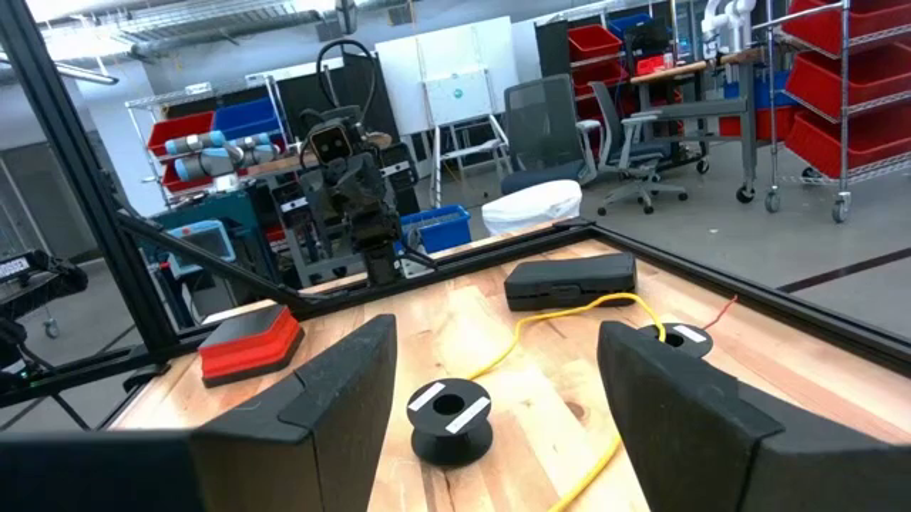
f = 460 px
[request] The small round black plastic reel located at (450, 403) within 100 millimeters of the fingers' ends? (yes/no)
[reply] No
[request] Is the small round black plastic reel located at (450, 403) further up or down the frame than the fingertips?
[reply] Down
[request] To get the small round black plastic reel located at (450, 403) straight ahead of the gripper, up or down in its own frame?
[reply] Down
